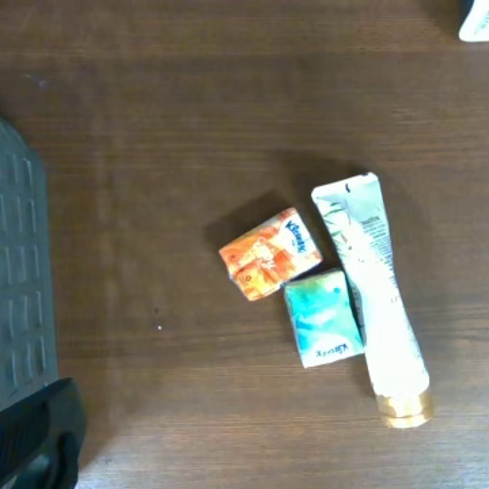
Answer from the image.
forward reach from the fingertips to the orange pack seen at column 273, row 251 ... 10.3 in
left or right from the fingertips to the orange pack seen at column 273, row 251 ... left
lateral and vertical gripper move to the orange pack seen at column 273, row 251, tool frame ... left: 1.0 in / down: 3.8 in
